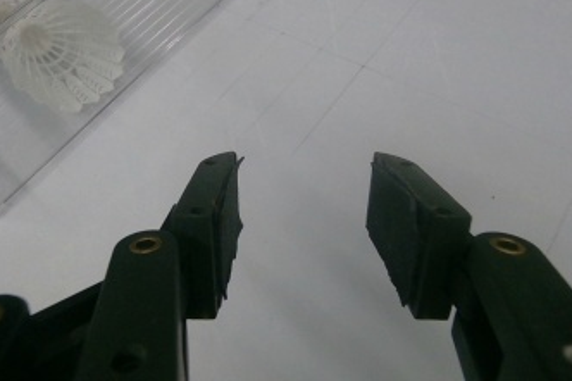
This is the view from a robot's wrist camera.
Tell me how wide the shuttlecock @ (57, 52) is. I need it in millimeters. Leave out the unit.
76
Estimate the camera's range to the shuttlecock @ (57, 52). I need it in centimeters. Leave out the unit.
25.8
